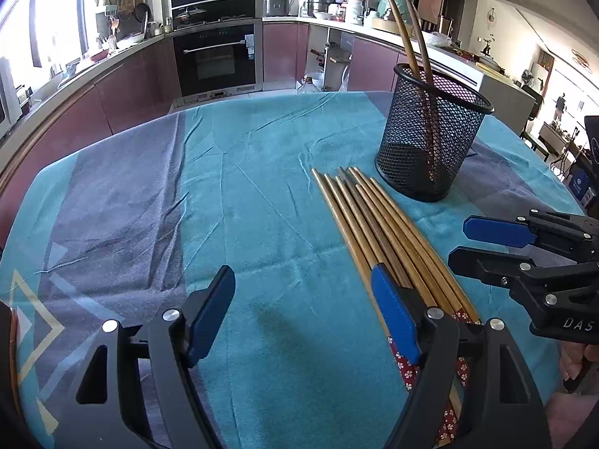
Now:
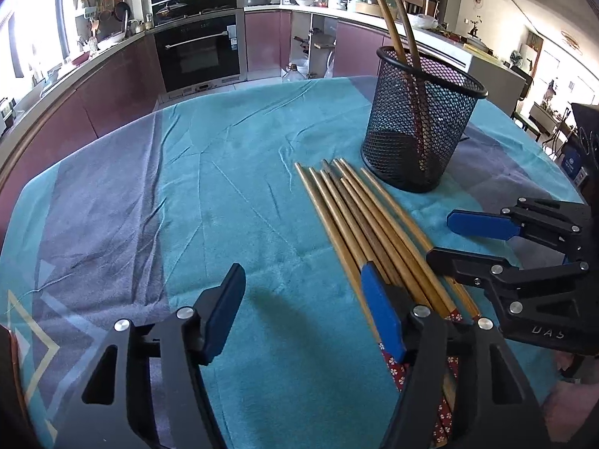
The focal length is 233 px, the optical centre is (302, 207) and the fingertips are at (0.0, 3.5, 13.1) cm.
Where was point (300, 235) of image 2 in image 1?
[317, 234]
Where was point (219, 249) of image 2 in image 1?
[239, 242]
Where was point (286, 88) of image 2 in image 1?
[304, 99]
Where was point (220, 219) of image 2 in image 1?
[241, 215]
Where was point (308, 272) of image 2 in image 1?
[323, 268]
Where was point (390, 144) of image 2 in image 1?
[403, 155]
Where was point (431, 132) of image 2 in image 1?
[441, 144]
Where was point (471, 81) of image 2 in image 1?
[480, 98]
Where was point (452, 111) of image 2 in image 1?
[461, 126]
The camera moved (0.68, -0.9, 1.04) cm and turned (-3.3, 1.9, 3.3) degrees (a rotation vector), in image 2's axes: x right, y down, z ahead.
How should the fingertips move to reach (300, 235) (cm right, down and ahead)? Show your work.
Same point in image 1: (317, 234)
Lens distortion: small
Without the rotation = (317, 234) rotated by (3.3, -1.9, -3.3) degrees = (310, 220)
Parallax in y = 220 − 235 = -15 px
Pixels from centre = 220 − 207 = 13 px
Depth = (focal length × move down − pixels from centre × move ahead) ÷ parallax = (233 × (-0.9) − 13 × 1.04) ÷ (-15) = (-209.7 − 13.52) ÷ (-15) = -223.22 ÷ (-15) = 14.9 cm
Right of the camera = (x − centre x) × depth ÷ focal length = (300 − 302) × 14.9 ÷ 233 = -0.1 cm
Down from the camera = (y − centre y) × depth ÷ focal length = (235 − 207) × 14.9 ÷ 233 = 1.8 cm
Offset = (right, down, depth) − fingertips = (-0.1, 1.8, 14.9) − (0.0, 3.5, 13.1) = (-0.1, -1.7, 1.8) cm
If I closed now, would that point be between the fingertips? no
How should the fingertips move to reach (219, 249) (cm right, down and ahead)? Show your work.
Same point in image 1: (239, 242)
Lens distortion: small
Without the rotation = (239, 242) rotated by (3.3, -1.9, -3.3) degrees = (233, 232)
Parallax in y = 232 − 249 = -17 px
Pixels from centre = 232 − 207 = 25 px
Depth = (focal length × move down − pixels from centre × move ahead) ÷ parallax = (233 × (-0.9) − 25 × 1.04) ÷ (-17) = (-209.7 − 26) ÷ (-17) = -235.7 ÷ (-17) = 13.9 cm
Right of the camera ≈ -5.3 cm
Down from the camera ≈ 2.6 cm
Offset = (right, down, depth) − fingertips = (-5.3, 2.6, 13.9) − (0.0, 3.5, 13.1) = (-5.3, -0.9, 0.8) cm
If I closed now, would that point be between the fingertips? no
